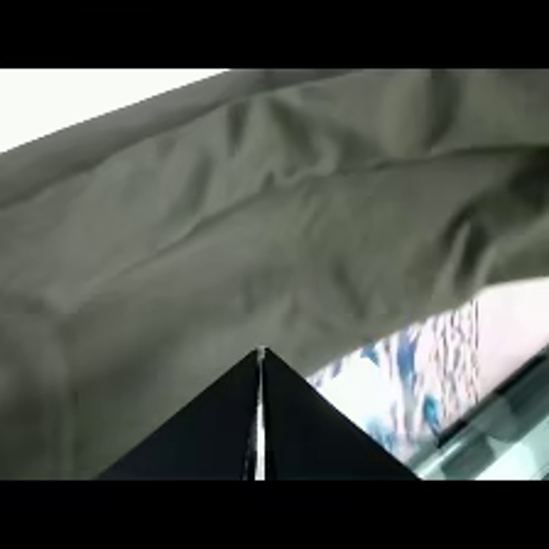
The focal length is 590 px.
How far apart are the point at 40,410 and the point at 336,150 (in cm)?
17.1

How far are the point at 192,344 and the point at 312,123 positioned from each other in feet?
0.37

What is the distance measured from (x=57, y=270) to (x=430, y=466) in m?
0.26

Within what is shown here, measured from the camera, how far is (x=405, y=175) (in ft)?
0.97

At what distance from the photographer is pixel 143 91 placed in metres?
0.23

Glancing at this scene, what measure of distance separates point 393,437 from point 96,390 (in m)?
0.18

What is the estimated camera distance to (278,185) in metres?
0.26

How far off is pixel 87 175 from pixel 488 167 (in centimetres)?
21.5

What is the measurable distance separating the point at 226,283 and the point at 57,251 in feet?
0.24

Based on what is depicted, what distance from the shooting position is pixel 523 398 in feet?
1.28

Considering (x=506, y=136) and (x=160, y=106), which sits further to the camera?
(x=506, y=136)

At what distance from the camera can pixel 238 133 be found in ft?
0.81

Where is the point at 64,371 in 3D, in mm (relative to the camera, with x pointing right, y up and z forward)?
(-78, -36, 239)

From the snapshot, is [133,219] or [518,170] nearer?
[133,219]

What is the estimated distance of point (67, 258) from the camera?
0.23 metres

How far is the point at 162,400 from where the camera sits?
10.34 inches

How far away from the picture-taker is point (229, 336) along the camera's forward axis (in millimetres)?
270

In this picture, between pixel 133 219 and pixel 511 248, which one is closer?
pixel 133 219

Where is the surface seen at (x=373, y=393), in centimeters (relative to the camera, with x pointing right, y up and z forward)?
(6.5, -6.0, 32.4)

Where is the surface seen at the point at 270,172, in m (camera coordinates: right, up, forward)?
(0.007, 0.049, 0.259)

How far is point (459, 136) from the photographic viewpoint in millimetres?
304
